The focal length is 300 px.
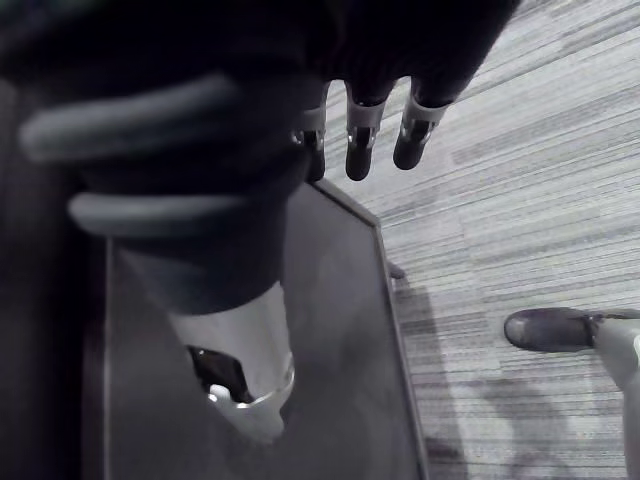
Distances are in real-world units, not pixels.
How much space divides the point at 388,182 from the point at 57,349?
764mm

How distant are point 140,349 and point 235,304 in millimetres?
79

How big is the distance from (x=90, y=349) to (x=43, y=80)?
0.295 ft

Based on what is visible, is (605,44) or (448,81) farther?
(605,44)

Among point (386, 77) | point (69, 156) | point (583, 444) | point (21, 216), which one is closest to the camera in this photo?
point (69, 156)

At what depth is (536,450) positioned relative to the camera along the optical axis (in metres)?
0.522

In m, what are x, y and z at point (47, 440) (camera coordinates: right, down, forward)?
(-0.073, 0.053, 0.082)

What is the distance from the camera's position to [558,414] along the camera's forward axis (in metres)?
0.516

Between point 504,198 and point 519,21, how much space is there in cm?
42.8

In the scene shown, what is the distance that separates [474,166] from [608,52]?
321 mm

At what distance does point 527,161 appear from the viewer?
24.36 inches

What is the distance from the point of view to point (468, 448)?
0.575m

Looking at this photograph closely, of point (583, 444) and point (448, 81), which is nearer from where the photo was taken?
point (448, 81)

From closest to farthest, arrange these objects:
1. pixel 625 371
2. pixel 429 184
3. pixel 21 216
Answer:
pixel 21 216
pixel 625 371
pixel 429 184

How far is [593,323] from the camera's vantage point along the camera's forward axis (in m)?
0.441

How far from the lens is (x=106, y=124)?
0.141ft

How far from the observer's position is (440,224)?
0.685 meters

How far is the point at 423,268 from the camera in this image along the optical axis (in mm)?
685

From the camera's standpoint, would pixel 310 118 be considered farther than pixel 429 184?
No

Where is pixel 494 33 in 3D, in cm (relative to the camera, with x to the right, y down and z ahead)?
(3.9, -4.6, 6.4)

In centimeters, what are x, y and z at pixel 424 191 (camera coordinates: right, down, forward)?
(27.1, -14.1, 72.0)

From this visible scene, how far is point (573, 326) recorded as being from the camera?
1.568 feet

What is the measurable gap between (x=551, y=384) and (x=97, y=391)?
26.94 inches
